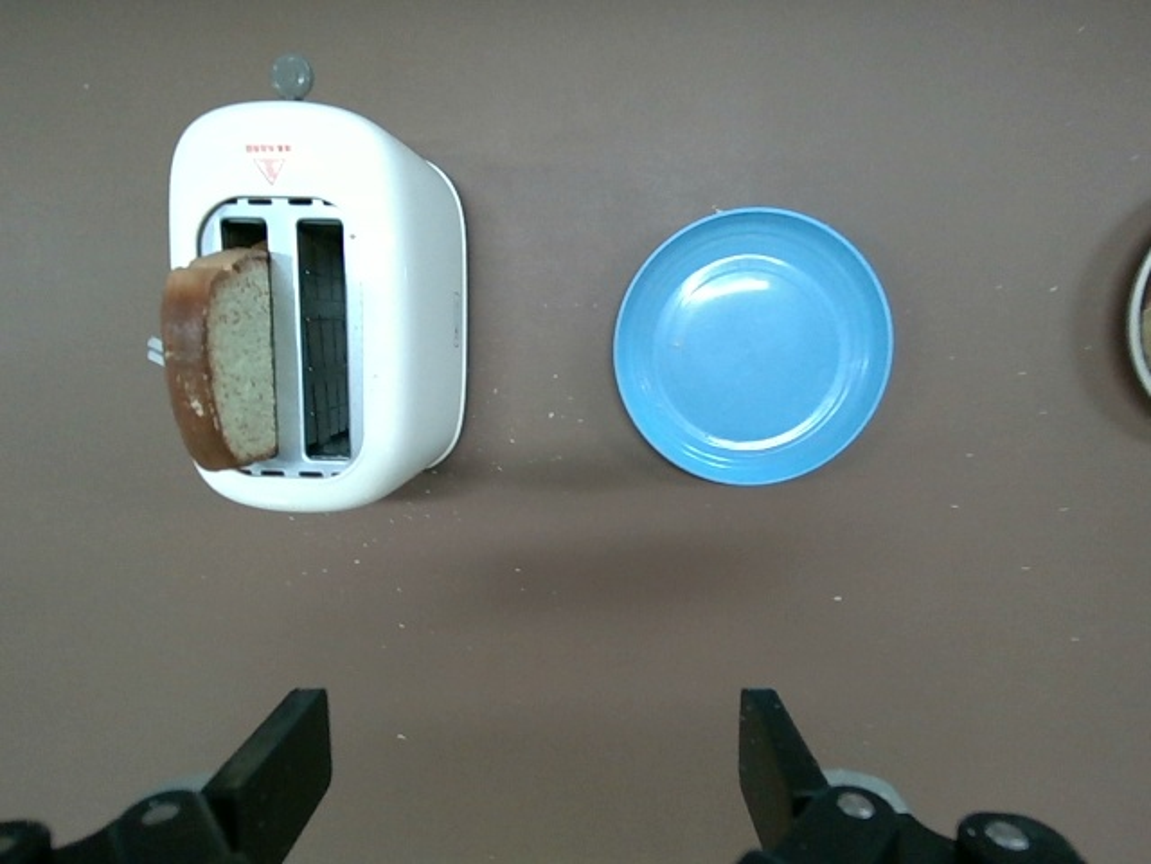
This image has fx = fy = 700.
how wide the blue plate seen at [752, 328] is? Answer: I'd estimate 19.8 cm.
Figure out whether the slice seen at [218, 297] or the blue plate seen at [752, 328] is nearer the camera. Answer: I'd say the slice.
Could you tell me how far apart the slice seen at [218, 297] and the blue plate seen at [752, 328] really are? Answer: It's about 35.4 cm.
